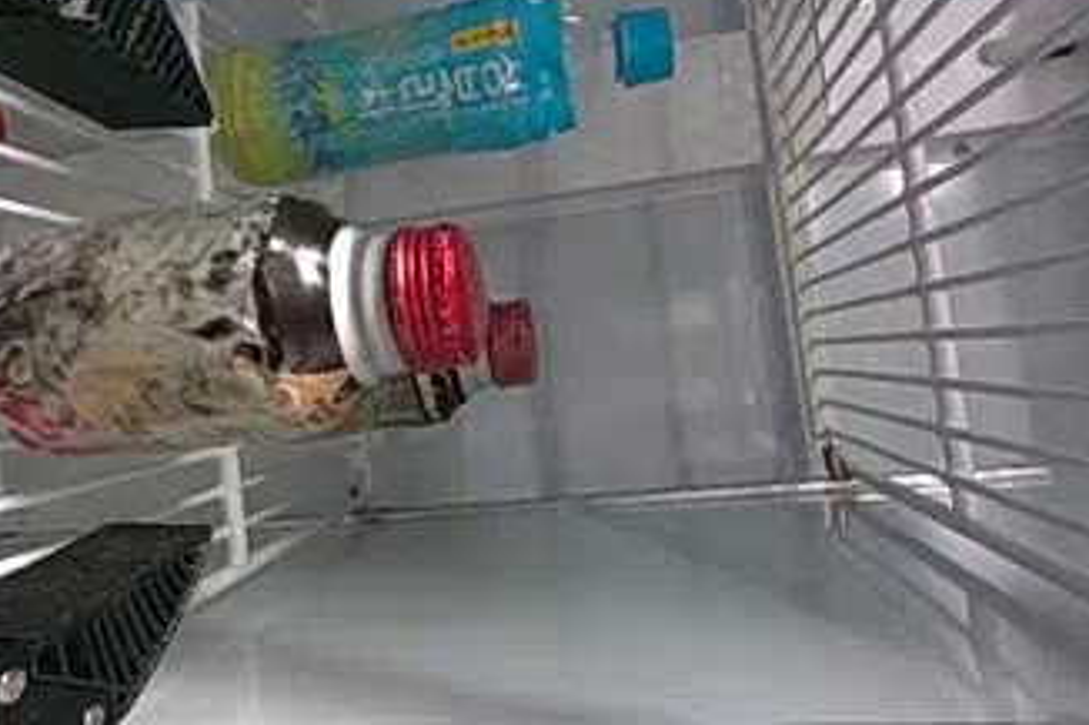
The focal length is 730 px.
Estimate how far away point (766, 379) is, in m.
0.44
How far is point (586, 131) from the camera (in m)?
0.45
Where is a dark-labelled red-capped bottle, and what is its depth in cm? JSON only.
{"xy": [195, 325], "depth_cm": 17.0}
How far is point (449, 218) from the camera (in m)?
0.48
